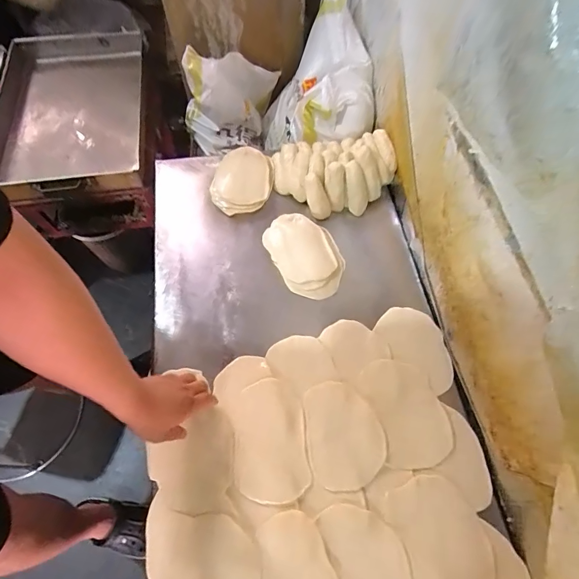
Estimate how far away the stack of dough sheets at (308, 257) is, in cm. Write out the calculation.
Opposite edges: (281, 215), (329, 297)
Real size ≈ 22.1 cm
Size in the image = √((329 − 281)² + (297 − 215)²) = 95 px
Focal length ≈ 370 px
Distance = focal length × real size ÷ size in the image = 370 × 22.1 ÷ 95 = 86.1 cm
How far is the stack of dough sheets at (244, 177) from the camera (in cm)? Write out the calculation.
Opposite edges: (241, 147), (241, 214)
Real size ≈ 16.9 cm
Size in the image = 214 − 147 = 67 px
Distance = focal length × real size ÷ size in the image = 370 × 16.9 ÷ 67 = 93.3 cm
